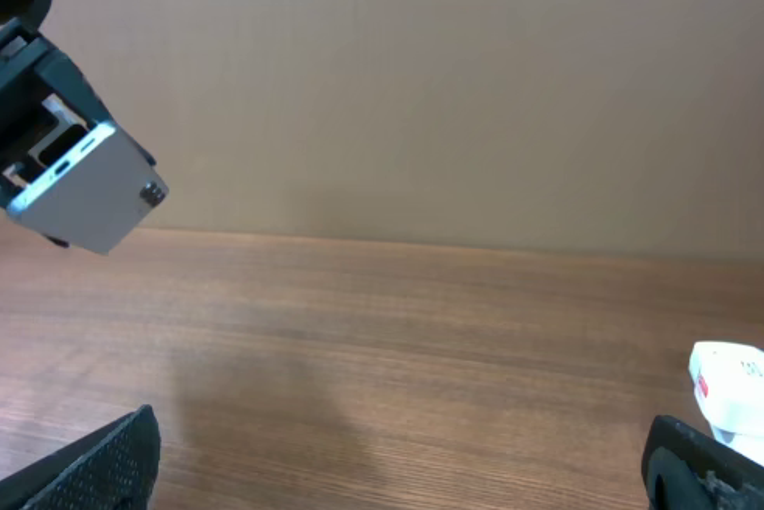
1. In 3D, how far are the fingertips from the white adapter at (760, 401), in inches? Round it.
12 inches
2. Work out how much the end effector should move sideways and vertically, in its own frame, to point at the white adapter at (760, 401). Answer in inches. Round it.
right: 8 inches, then down: 5 inches
